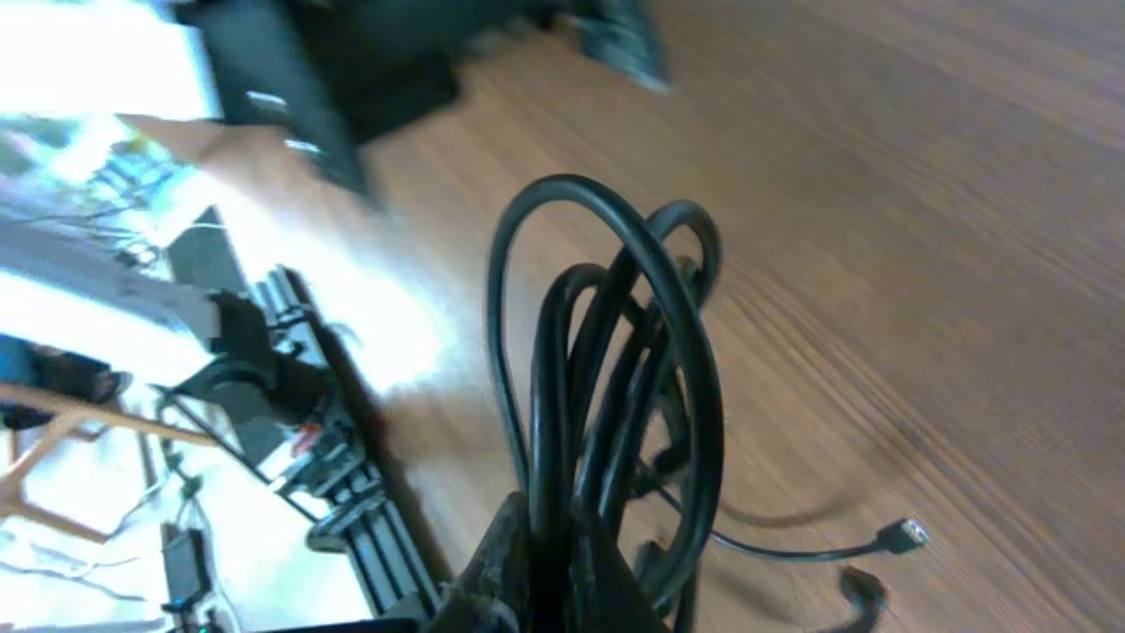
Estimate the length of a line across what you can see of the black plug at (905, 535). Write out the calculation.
Actual size ≈ 3.0 cm
Opposite edges: (880, 547), (923, 528)
Size in the image = √((923 - 880)² + (547 - 528)²) = 47 px
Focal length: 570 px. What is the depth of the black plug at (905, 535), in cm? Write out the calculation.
Depth = focal length · actual size / size in the image = 570 · 3.0 / 47 = 36.4 cm
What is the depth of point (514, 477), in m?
0.480
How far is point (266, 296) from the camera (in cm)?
65.8
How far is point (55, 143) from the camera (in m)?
2.122
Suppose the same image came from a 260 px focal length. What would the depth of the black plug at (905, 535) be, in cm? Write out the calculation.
Depth = focal length · actual size / size in the image = 260 · 3.0 / 47 = 16.6 cm
